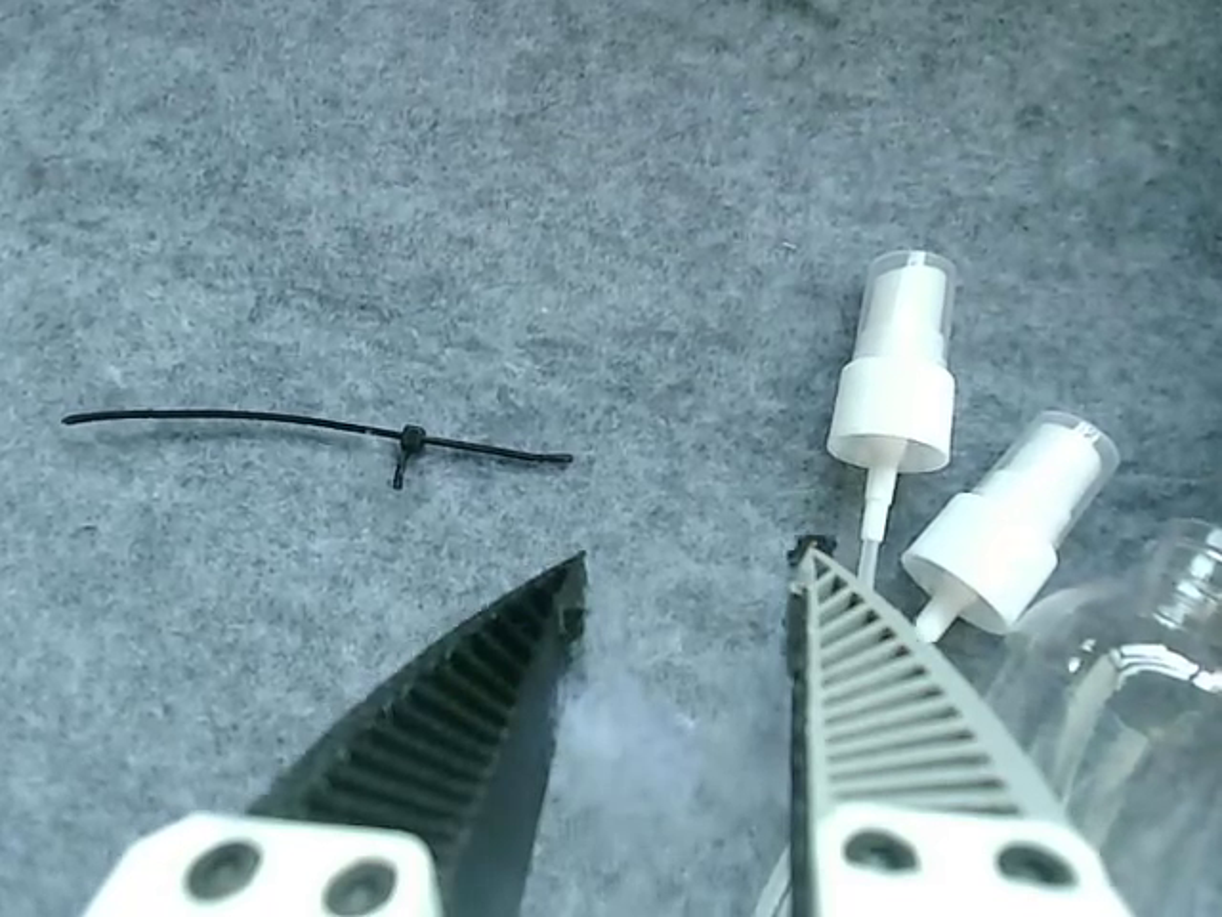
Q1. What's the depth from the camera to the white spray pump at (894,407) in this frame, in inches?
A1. 6.4

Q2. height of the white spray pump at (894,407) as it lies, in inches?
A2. 0.8

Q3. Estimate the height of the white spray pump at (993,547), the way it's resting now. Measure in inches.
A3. 0.8

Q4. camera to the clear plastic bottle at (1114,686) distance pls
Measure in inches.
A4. 6.6

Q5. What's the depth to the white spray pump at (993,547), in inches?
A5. 6.2

